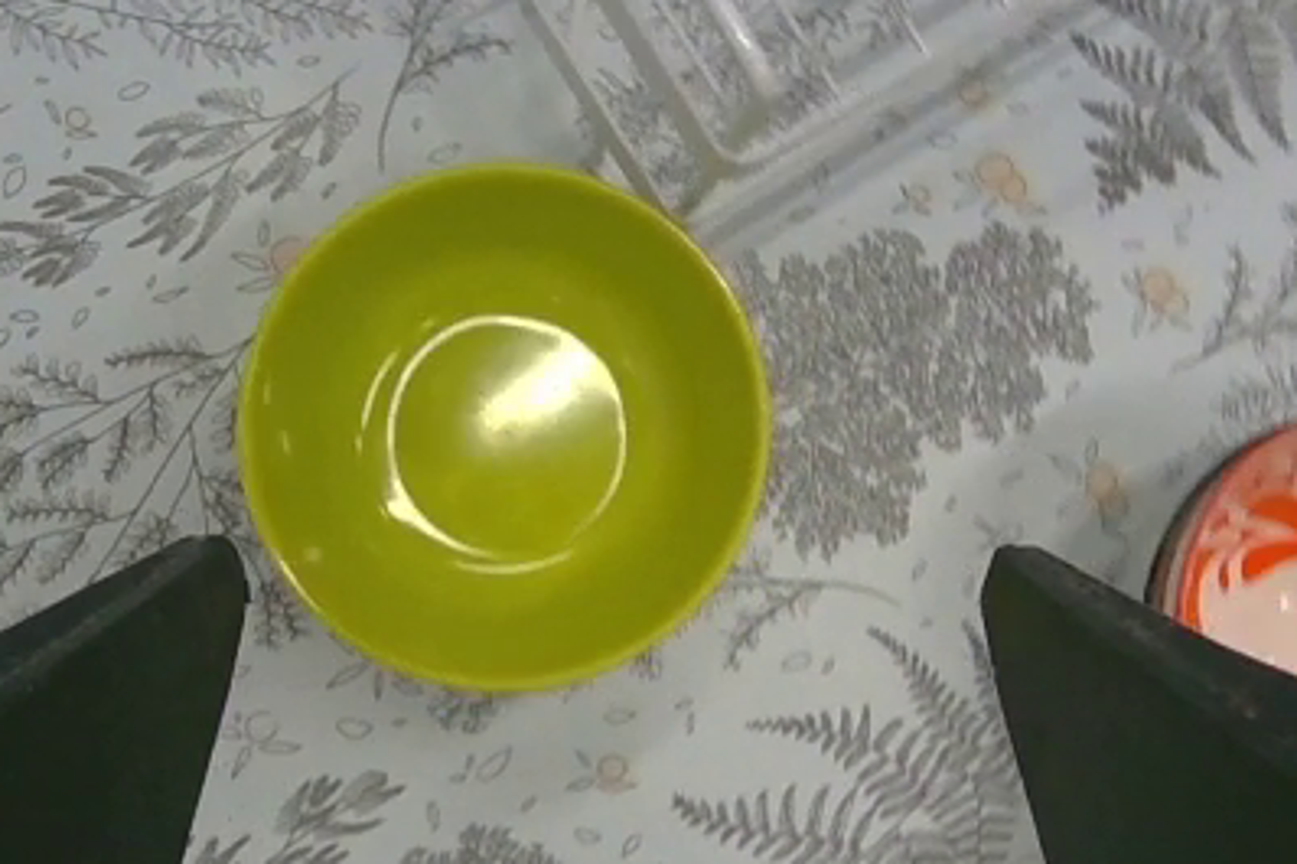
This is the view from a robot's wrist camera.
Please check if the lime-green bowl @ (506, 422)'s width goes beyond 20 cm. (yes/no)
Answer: No.
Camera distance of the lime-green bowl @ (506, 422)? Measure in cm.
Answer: 31.8 cm.
